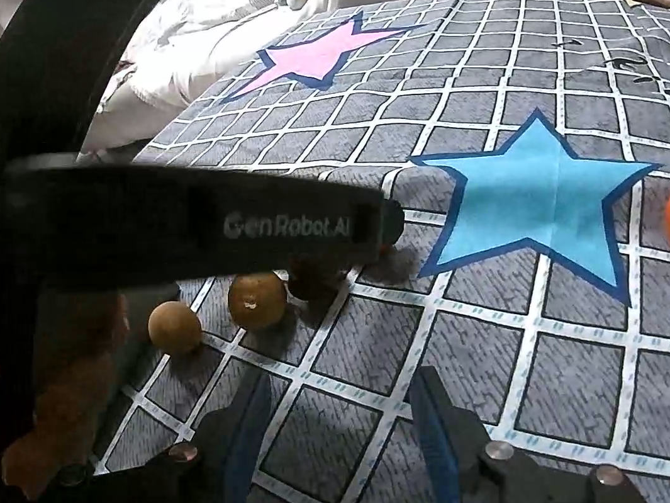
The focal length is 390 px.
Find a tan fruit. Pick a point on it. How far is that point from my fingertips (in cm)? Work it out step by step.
Where the fingertips would meet: pixel (341, 388), depth ~ 12.9 cm
Tan fruit: pixel (255, 301), depth ~ 15.4 cm
Forward = object depth - fingertip depth = 15.4 - 12.9 = 2.5 cm
Right of the fingertips ~ -3.5 cm
Down from the fingertips ~ -2.8 cm
Total distance = sqrt(forward**2 + right**2 + down**2) = sqrt(2.5**2 + (-3.5)**2 + (-2.8)**2) = 5.1 cm
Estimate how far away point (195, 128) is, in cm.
36.4
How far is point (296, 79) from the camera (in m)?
0.346
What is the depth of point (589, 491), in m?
0.060
